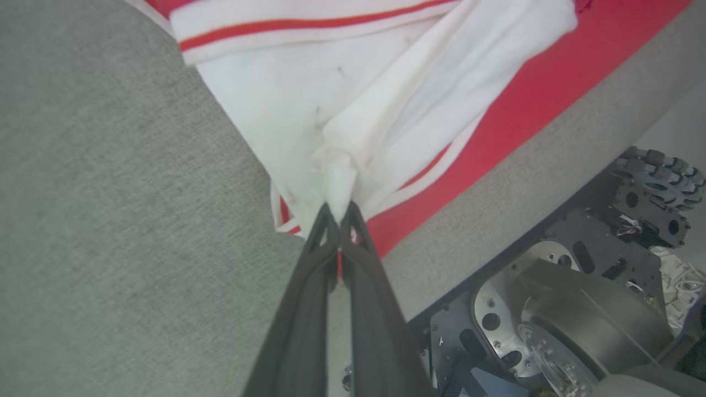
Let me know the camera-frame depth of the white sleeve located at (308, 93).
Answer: 5 inches
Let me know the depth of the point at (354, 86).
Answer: 5 inches
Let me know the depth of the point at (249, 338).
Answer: 6 inches
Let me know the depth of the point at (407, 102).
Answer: 5 inches
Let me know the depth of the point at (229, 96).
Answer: 5 inches
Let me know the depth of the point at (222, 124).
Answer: 5 inches
